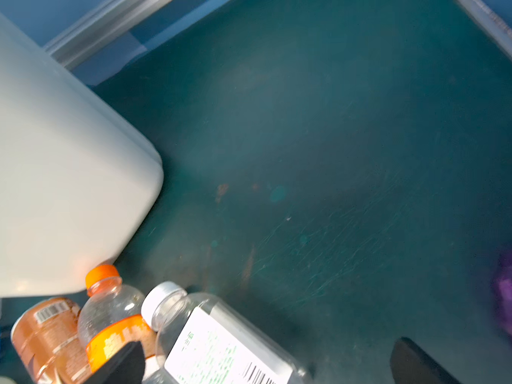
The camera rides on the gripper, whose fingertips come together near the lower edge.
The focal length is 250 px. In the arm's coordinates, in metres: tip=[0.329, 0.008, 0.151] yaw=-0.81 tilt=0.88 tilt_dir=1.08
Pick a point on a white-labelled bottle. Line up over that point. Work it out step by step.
White-labelled bottle: pixel (243, 382)
Where the gripper would land: (314, 327)
Error right in the image ≈ -0.049 m
Error up in the image ≈ -0.034 m
Image right, in the arm's axes = (cos(yaw), sin(yaw)) = (cos(-0.81), sin(-0.81)) = (0.689, -0.724)
Image up, in the arm's axes = (-sin(yaw), cos(yaw)) = (0.724, 0.689)
Move = error right × image right + error up × image up = -0.049 × (0.689, -0.724) + (-0.034) × (0.724, 0.689) = (-0.058, 0.012) m
Goal = tip + move = (0.329, 0.008) + (-0.058, 0.012) = (0.271, 0.020) m
Length of the move = √((-0.058)² + 0.012²) = 0.059 m
Already lined up (within 0.02 m)? 0.059 ≥ 0.02, so no
